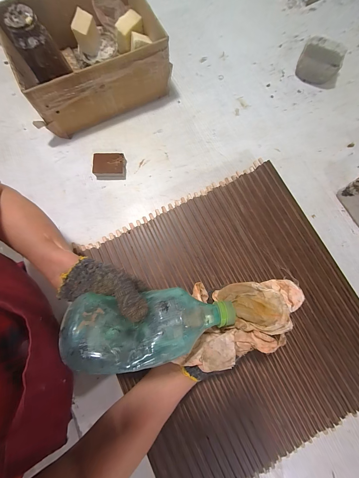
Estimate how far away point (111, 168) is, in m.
0.476
